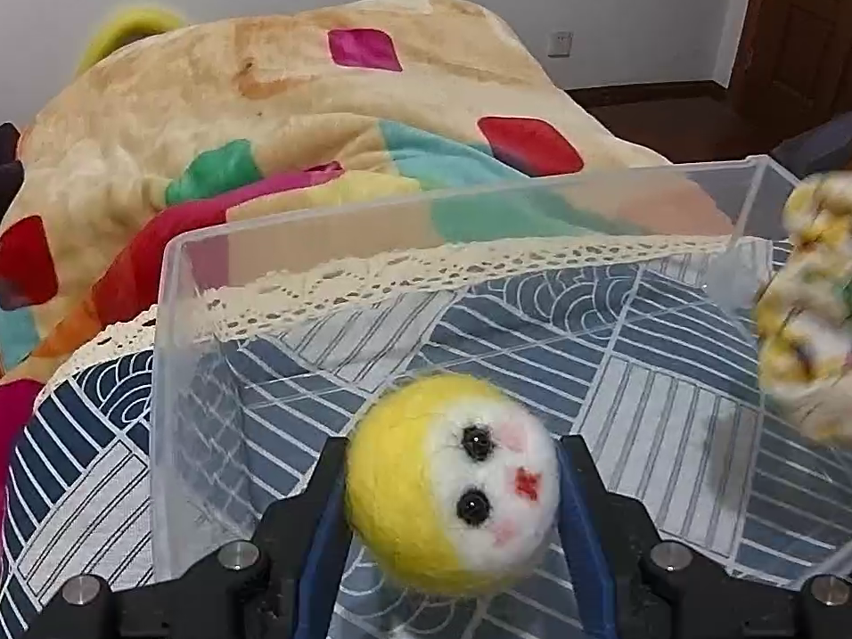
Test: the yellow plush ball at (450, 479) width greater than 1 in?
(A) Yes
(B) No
A
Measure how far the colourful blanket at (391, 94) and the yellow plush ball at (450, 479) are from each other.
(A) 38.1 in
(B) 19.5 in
B
